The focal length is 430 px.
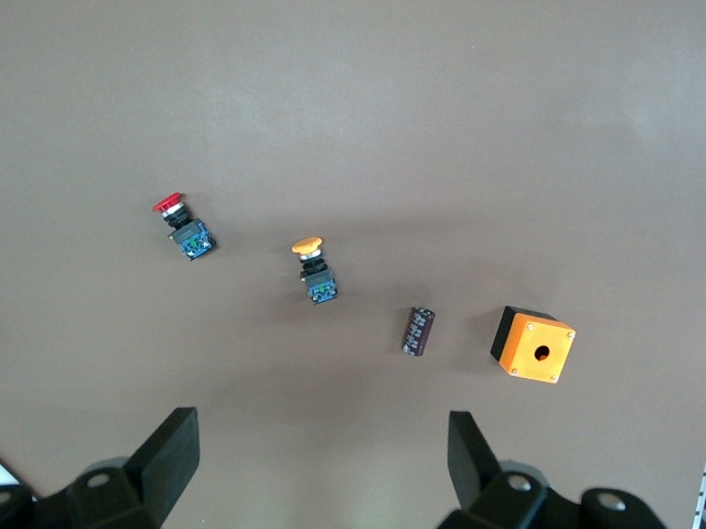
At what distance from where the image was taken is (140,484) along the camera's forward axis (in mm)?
113

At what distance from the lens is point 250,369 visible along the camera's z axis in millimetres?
588

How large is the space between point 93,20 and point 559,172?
0.59 metres

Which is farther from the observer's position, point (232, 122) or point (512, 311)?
point (512, 311)

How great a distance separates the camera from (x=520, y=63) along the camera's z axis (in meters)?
0.52

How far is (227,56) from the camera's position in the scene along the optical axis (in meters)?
0.49

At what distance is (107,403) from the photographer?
1.904 feet

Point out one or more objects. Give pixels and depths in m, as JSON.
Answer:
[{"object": "orange box", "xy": [533, 344], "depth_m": 0.552}, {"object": "yellow-capped button", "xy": [313, 268], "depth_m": 0.538}]

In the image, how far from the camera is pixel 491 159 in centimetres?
54.9

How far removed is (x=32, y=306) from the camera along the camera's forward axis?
540 millimetres

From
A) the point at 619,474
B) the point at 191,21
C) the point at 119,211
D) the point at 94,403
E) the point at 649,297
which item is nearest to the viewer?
the point at 191,21

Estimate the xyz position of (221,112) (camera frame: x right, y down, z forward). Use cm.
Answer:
(-16.1, -18.3, 50.7)

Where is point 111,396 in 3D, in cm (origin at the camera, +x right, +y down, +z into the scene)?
(-33.3, 17.8, 57.8)

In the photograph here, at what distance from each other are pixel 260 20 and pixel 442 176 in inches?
11.20

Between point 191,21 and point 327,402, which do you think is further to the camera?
point 327,402

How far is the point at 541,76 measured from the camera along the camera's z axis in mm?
530

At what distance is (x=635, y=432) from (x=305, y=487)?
0.53m

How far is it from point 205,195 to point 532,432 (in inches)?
23.15
